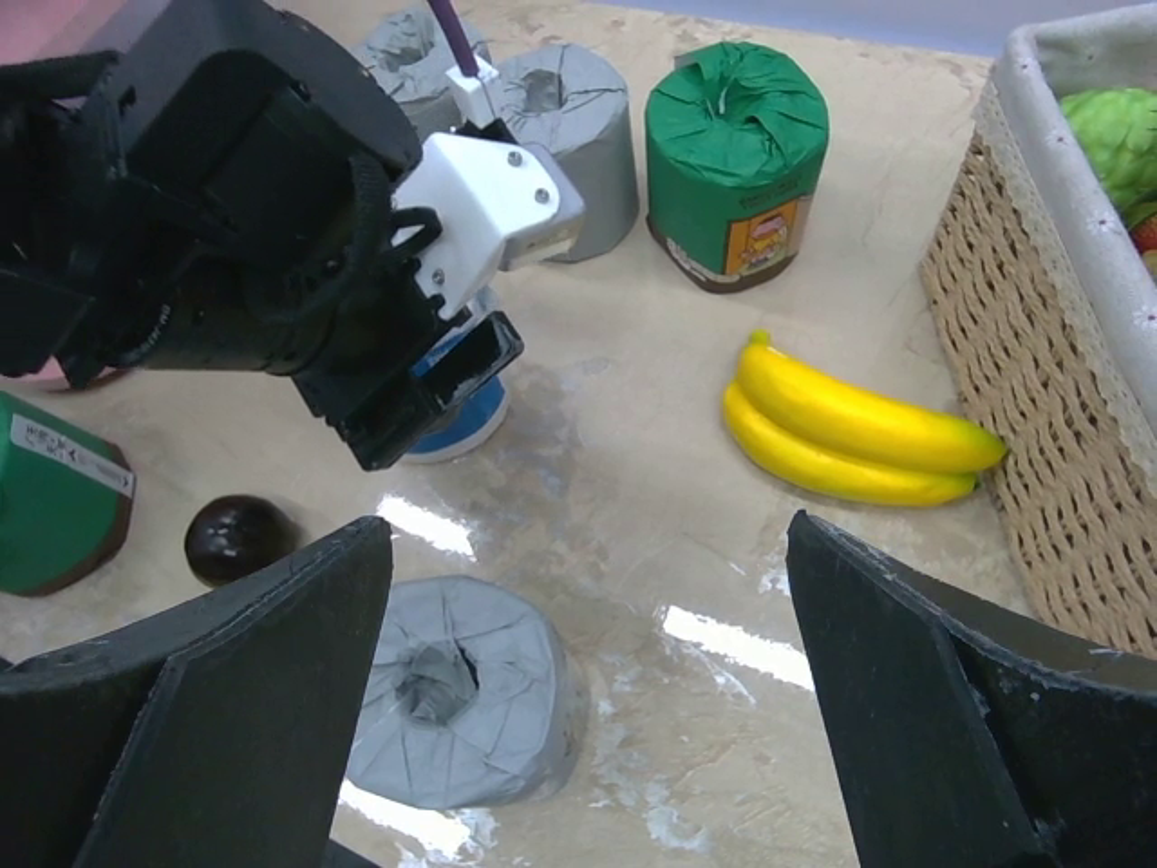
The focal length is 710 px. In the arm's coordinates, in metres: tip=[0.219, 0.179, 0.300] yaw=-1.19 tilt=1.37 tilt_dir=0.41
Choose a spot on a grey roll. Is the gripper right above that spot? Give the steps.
Grey roll: pixel (461, 689)
Where the gripper would land: (666, 712)
Gap right in the picture: about -0.088 m
Gap up in the picture: about -0.001 m
Picture right, in the arm's axes = (cos(yaw), sin(yaw)) = (cos(-1.19), sin(-1.19)) = (0.372, -0.928)
Picture up, in the arm's axes = (-sin(yaw), cos(yaw)) = (0.928, 0.372)
Move = gap right * picture right + gap up * picture up = -0.088 * (0.372, -0.928) + (-0.001) * (0.928, 0.372) = (-0.034, 0.081) m
Goal = tip + move = (0.219, 0.179) + (-0.034, 0.081) = (0.185, 0.260) m
Distance to move = sqrt((-0.034)^2 + 0.081^2) = 0.088 m
Lined up (within 0.02 m)? 0.088 >= 0.02, so no
